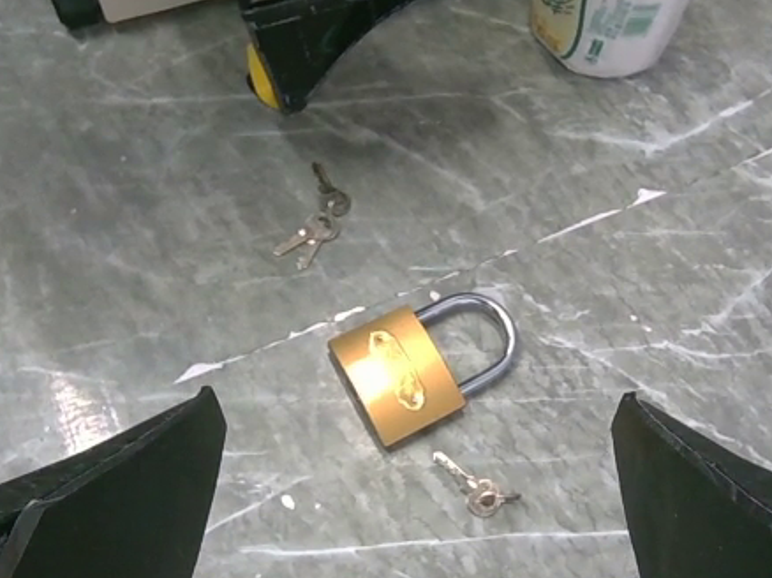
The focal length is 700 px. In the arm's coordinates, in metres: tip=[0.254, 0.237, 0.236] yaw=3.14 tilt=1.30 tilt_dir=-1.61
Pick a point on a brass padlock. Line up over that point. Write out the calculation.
Brass padlock: pixel (393, 369)
Going straight down, the gripper lands at: (383, 544)
Error right in the picture ≈ 0.002 m
Error up in the picture ≈ 0.089 m
Picture right, in the arm's axes = (cos(yaw), sin(yaw)) = (cos(3.14), sin(3.14)) = (-1.000, 0.002)
Picture up, in the arm's axes = (-sin(yaw), cos(yaw)) = (-0.002, -1.000)
Move = error right × picture right + error up × picture up = 0.002 × (-1.000, 0.002) + 0.089 × (-0.002, -1.000) = (-0.002, -0.089) m
Target = tip + move = (0.254, 0.237) + (-0.002, -0.089) = (0.252, 0.148) m
Distance to move = √((-0.002)² + (-0.089)²) = 0.089 m
Lined up already (within 0.02 m)? 0.089 ≥ 0.02, so no
